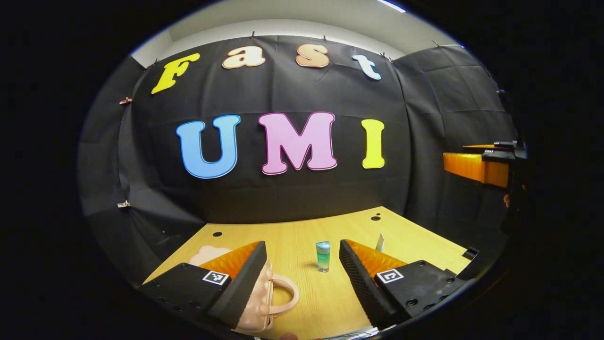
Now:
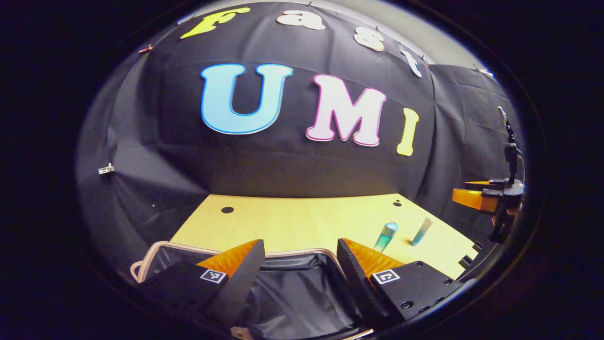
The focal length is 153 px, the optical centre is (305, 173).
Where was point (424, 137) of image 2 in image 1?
[400, 142]
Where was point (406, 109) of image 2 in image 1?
[365, 121]
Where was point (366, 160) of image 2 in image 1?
[329, 182]
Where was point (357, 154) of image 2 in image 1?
[317, 178]
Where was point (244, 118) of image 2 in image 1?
[213, 165]
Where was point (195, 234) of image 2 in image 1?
[192, 252]
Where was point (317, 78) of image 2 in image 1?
[261, 119]
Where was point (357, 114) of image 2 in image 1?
[306, 142]
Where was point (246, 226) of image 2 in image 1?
[226, 246]
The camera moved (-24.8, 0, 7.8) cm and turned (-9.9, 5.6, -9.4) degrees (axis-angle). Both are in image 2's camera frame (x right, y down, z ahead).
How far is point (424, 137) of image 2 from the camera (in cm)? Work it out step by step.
Match in image 1: (400, 142)
Lens distortion: too large to triangulate
Estimated depth ≈ 74.3 cm
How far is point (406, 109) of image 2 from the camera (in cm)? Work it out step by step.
Match in image 1: (365, 121)
Lens distortion: too large to triangulate
Estimated depth ≈ 63.6 cm
